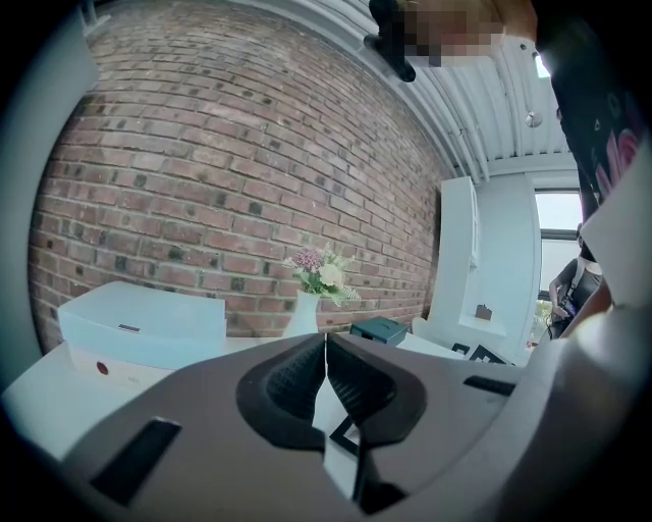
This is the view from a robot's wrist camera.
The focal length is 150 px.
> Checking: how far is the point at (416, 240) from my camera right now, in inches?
39.8
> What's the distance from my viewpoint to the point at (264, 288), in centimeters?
47.5
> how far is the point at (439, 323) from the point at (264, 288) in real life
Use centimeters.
132.4
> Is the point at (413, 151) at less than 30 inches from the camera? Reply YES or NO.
NO
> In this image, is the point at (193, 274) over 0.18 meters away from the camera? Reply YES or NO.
YES
